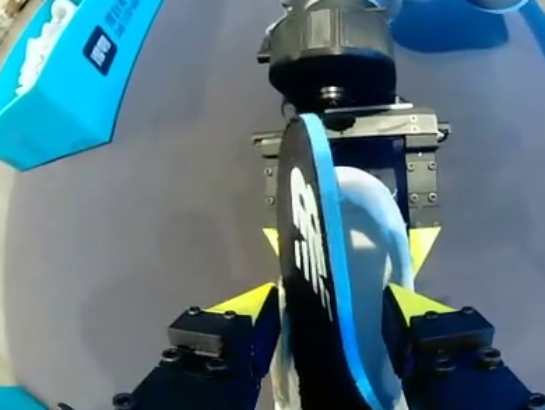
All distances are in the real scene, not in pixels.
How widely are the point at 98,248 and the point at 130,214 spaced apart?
66 mm

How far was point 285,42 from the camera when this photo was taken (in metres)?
0.124

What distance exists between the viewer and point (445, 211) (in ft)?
0.703

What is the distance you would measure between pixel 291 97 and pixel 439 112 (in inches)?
6.75

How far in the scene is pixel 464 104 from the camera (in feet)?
0.759

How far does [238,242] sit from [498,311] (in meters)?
0.231

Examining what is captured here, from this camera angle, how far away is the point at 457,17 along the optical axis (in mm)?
260

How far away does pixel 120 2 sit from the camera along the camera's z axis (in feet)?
1.078

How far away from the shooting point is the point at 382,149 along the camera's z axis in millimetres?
241

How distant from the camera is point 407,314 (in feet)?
0.280

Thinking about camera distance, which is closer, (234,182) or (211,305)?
(211,305)

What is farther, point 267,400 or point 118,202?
point 118,202

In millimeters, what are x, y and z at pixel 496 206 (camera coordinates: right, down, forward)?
(190, 6, 200)

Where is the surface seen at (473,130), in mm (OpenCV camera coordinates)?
(185, -67, 223)

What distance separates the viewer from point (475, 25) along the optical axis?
0.250 meters

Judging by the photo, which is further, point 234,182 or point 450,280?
point 234,182

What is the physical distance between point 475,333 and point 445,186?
0.612 feet
